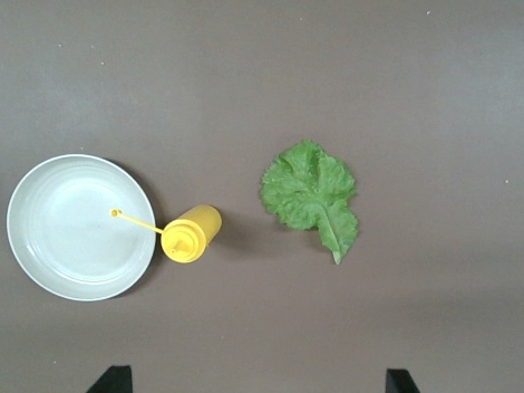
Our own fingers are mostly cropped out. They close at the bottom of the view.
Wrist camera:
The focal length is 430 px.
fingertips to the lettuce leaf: 42.4 cm.
